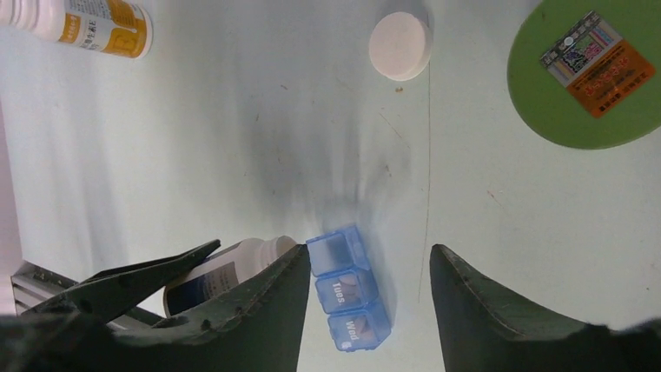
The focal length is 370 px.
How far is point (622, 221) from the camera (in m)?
0.195
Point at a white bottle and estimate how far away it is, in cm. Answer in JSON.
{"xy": [236, 264], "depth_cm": 22.2}
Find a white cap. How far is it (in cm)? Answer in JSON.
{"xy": [399, 43], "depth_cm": 23.1}
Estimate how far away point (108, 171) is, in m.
0.432
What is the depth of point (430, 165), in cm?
24.2
